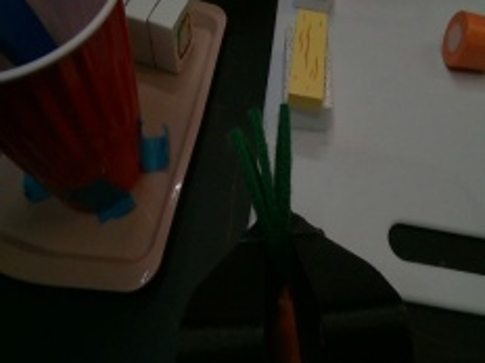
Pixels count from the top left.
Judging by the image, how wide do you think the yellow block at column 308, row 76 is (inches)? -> 0.9 in
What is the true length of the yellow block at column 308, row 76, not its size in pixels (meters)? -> 0.071 m
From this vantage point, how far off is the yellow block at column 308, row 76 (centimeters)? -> 23.2 cm
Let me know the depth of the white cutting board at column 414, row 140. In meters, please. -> 0.257 m
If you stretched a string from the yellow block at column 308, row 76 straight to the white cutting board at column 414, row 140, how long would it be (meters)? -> 0.096 m
